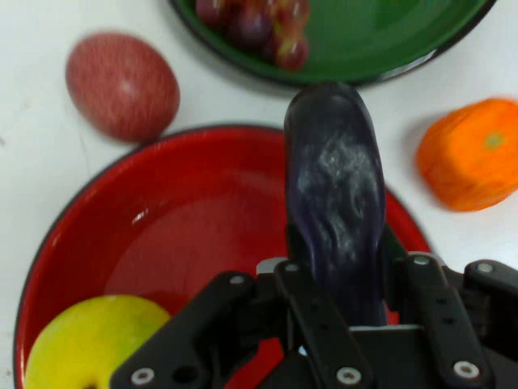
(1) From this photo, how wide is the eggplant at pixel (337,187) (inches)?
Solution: Just about 1.4 inches.
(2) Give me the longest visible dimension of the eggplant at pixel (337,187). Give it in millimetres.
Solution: Roughly 81 millimetres.
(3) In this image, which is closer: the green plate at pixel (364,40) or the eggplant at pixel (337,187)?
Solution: The eggplant is closer to the camera.
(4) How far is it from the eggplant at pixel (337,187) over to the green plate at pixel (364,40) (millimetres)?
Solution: ~163 millimetres
